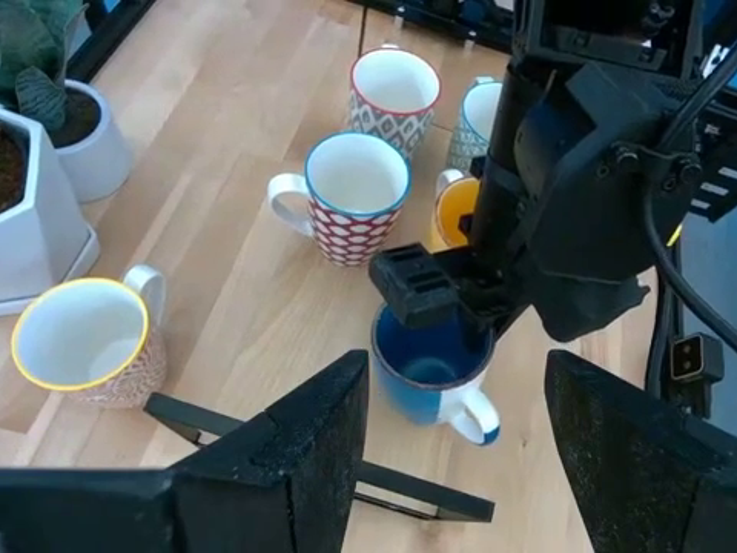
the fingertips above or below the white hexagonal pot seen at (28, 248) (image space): below
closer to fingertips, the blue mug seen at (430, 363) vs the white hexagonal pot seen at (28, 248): blue mug
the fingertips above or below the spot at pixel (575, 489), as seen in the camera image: above
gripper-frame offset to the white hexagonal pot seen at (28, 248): 30.4 cm left, then 4.9 cm down, then 26.6 cm forward
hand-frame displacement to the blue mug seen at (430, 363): 0.5 cm right, then 13.8 cm down, then 24.9 cm forward
